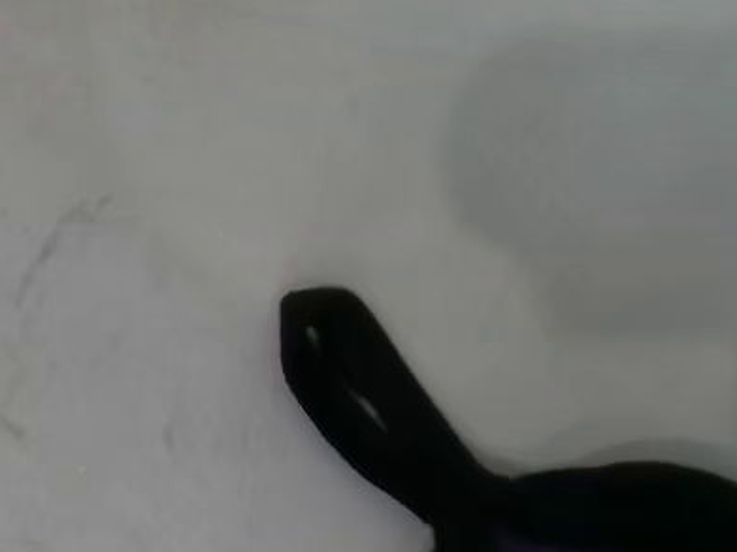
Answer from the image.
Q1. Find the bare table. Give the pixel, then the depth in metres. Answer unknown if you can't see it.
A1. (40, 87), 0.185 m

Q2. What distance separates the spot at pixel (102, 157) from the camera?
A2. About 0.184 m

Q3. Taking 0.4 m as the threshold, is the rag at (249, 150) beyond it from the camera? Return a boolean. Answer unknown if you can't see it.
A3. unknown

